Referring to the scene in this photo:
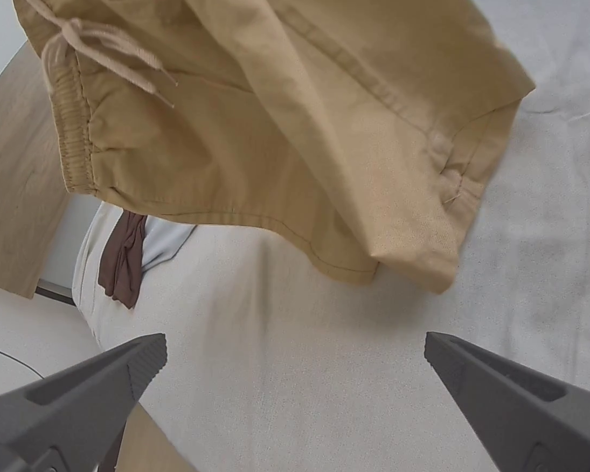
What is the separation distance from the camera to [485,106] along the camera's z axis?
0.640 ft

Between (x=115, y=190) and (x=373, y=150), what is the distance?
0.236 m

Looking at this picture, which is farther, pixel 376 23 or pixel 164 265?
pixel 164 265

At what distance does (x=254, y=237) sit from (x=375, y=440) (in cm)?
25.1

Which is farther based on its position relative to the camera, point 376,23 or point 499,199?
point 499,199

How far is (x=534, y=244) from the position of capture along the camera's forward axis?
17.4 centimetres

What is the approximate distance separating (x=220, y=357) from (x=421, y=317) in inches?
8.98

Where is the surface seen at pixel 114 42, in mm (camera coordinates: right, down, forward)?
(-133, -136, 151)

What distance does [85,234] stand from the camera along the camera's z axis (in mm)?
765

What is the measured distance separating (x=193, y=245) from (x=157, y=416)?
0.261 meters

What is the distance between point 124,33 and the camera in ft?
0.491

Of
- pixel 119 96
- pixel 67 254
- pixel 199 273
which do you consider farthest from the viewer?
pixel 67 254

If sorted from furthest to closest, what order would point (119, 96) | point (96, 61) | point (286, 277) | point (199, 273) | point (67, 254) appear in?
point (67, 254)
point (199, 273)
point (286, 277)
point (119, 96)
point (96, 61)

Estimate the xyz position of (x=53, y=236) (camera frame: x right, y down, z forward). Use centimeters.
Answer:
(-74.0, 2.6, 69.8)

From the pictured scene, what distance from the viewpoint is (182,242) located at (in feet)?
1.437

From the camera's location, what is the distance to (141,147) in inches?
8.90

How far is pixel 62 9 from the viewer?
122mm

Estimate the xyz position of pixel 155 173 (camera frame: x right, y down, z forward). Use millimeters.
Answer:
(-134, -58, 247)

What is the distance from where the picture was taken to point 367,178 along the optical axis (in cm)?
16.6

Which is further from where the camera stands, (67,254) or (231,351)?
(67,254)

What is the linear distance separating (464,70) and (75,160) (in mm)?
343

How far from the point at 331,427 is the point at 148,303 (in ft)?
1.187

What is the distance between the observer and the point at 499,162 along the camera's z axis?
0.670 ft
